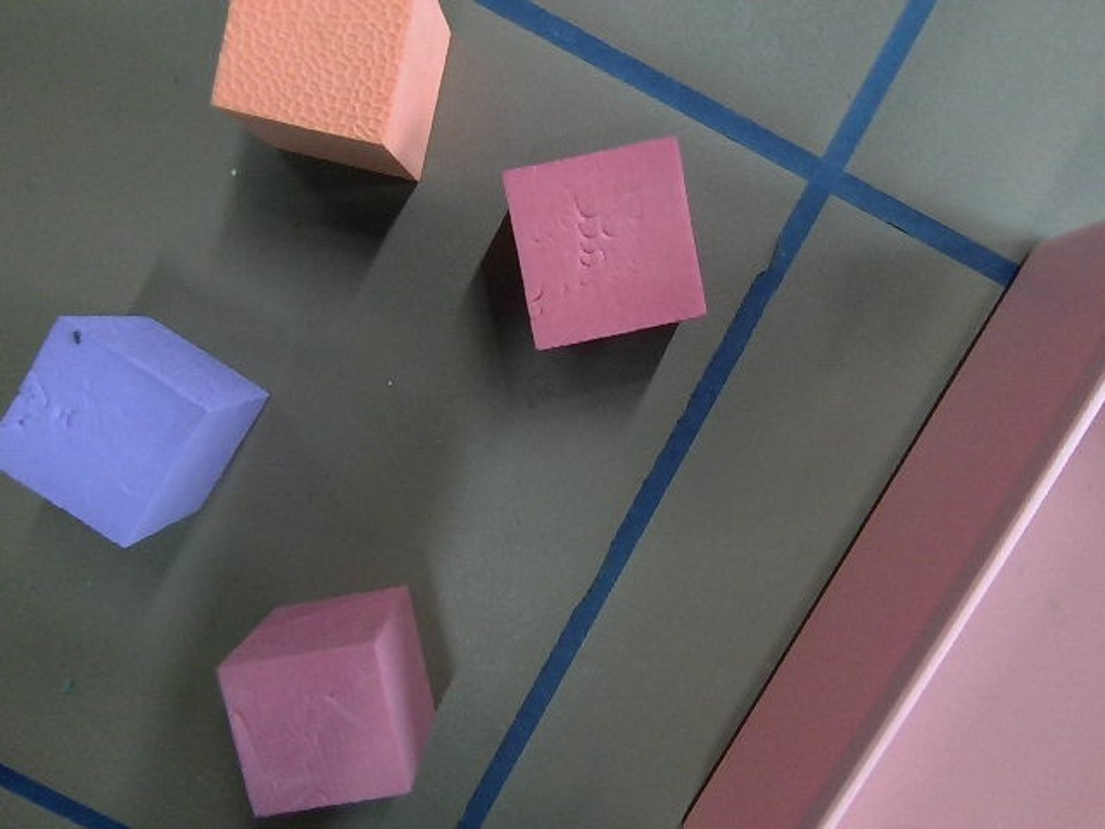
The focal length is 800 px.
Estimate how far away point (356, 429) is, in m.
0.341
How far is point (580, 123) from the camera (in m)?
0.326
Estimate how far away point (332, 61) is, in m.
0.266
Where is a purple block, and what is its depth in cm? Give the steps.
Pixel: (125, 423)
Edge pixels: (32, 366), (215, 481)
Apparent span = √((215 − 32)² + (481 − 366)²) = 216 px
Physical span ≈ 8.0 cm
Distance = focal length × physical span / apparent span = 800 × 8.0 / 216 = 29.6 cm
